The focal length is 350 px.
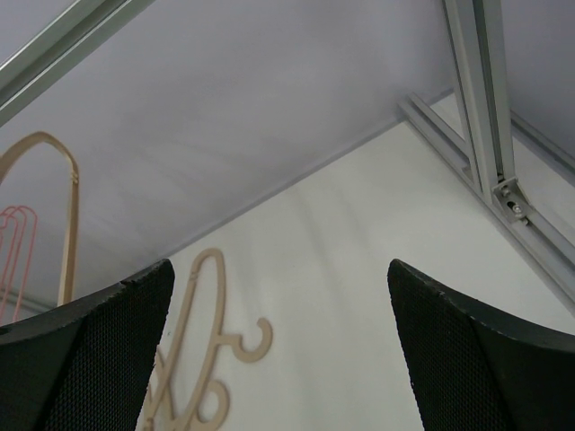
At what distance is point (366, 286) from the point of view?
22.32 inches

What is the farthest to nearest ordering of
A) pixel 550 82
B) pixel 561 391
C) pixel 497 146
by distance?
1. pixel 550 82
2. pixel 497 146
3. pixel 561 391

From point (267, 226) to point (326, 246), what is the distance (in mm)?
163

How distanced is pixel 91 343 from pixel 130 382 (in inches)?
1.17

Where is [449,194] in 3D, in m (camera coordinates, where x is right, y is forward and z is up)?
(0.270, 0.584, 0.040)

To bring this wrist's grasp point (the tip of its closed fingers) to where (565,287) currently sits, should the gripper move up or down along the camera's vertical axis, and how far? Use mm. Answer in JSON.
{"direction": "down", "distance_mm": 61}

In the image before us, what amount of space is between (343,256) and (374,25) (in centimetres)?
40.9

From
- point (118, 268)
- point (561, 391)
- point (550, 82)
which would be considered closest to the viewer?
point (561, 391)

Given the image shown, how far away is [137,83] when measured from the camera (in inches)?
23.74

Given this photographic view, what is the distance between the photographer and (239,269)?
28.83 inches

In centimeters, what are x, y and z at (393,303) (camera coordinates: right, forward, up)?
(4.3, 14.3, -3.4)

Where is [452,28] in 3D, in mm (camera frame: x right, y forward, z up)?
(152, 321, 175)

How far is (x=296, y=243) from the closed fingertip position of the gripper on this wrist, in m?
0.545

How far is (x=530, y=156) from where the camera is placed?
54.9 cm

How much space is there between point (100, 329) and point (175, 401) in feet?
2.080

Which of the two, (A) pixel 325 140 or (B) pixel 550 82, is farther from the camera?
(A) pixel 325 140

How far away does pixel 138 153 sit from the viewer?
0.695 meters

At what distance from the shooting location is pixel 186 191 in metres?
0.786

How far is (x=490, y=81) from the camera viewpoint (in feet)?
1.176

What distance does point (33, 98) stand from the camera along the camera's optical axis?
11.53 inches

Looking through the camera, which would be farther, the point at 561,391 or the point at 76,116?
the point at 76,116

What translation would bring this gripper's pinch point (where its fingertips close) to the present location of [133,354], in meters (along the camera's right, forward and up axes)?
(-0.045, -0.039, -0.023)

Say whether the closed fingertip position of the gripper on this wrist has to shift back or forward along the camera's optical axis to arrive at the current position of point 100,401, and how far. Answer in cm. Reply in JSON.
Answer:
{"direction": "back", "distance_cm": 5.8}

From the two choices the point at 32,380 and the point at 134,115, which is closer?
the point at 32,380

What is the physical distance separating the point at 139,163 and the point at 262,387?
0.487 metres

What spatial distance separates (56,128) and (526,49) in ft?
2.603

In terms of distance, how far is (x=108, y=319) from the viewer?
94 millimetres
